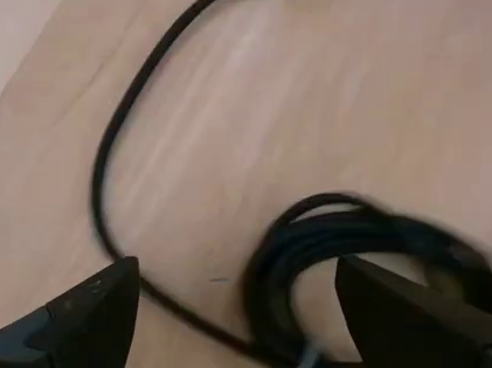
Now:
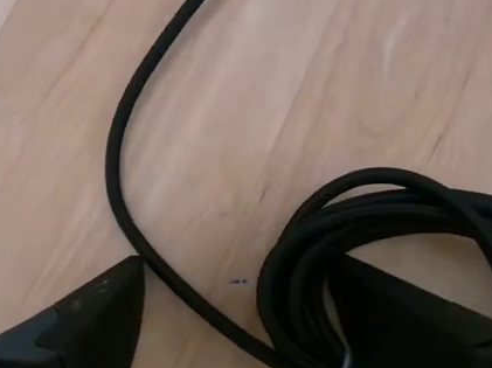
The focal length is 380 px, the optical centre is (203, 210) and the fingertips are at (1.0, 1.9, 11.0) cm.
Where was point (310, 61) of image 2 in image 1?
[284, 100]
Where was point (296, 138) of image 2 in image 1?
[272, 160]
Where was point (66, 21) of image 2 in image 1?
[82, 55]
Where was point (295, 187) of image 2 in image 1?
[269, 202]
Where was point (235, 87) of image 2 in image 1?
[222, 118]
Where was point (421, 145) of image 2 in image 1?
[375, 167]
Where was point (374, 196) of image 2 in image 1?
[334, 215]
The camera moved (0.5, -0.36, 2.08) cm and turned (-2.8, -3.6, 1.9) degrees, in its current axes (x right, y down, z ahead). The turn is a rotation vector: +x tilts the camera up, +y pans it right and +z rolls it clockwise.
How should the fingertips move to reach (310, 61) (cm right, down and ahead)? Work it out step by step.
Match in image 1: (284, 100)
Lens distortion: small, but the parallax is too slight for a reliable depth
Depth by eye ~ 12.1 cm
Right of the camera = (x - centre x) * depth / focal length = (310 - 203) * 12.1 / 380 = 3.4 cm
Down from the camera = (y - centre y) * depth / focal length = (61 - 210) * 12.1 / 380 = -4.7 cm
Offset = (right, down, depth) - fingertips = (3.4, -4.7, 12.1) - (1.0, 1.9, 11.0) = (2.4, -6.6, 1.1) cm
Between the fingers? no
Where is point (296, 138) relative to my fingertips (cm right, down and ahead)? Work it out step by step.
Match in image 1: (272, 160)
Lens distortion: small
Without the rotation = (272, 160) rotated by (2.8, 3.6, -1.9) degrees = (296, 137)
Parallax in y = 137 - 138 = -1 px, too small to triangulate
Depth by eye ~ 11.8 cm
Right of the camera = (x - centre x) * depth / focal length = (296 - 203) * 11.8 / 380 = 2.9 cm
Down from the camera = (y - centre y) * depth / focal length = (138 - 210) * 11.8 / 380 = -2.2 cm
Offset = (right, down, depth) - fingertips = (2.9, -2.2, 11.8) - (1.0, 1.9, 11.0) = (1.9, -4.1, 0.8) cm
Between the fingers? no
